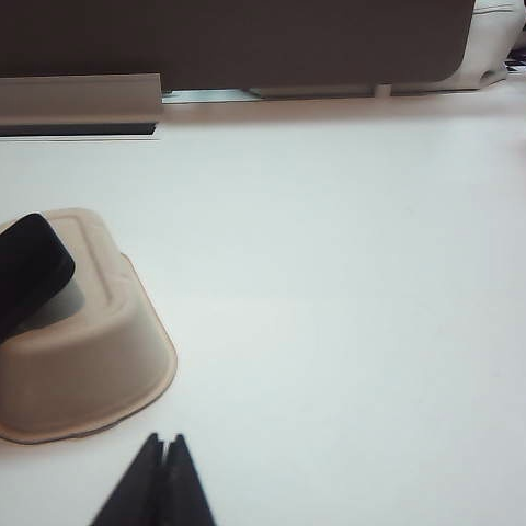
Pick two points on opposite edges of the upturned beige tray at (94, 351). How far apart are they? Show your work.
Real size: about 12.0 cm
Edge pixels: (55, 439), (123, 254)
Apparent size = sqrt((123 - 55)^2 + (439 - 254)^2) = 197 px
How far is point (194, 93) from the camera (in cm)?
80.8
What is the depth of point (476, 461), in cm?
24.3
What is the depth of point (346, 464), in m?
0.246
